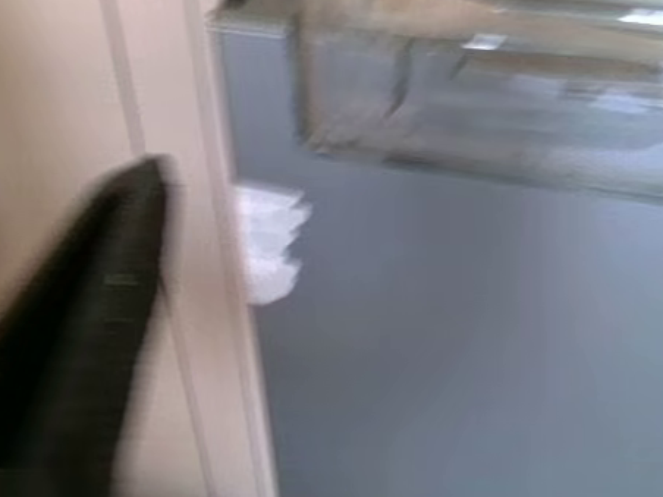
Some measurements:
For the point at 517,50 and the point at 610,292, whose distance to the camera is larger?
Options: the point at 517,50 | the point at 610,292
the point at 610,292
Camera-to-point at 660,210 range?
Options: 0.290 m | 0.446 m
0.446 m
Let me know the depth of the point at 346,203.
Options: 0.278 m | 0.489 m
0.489 m
Would you say the point at 15,15 sits under 0.32 m away from the camera?
Options: Yes | No
No
What distance separates the point at 335,69 from the camera?
Options: 0.249 m | 0.439 m | 0.773 m | 0.142 m
0.439 m
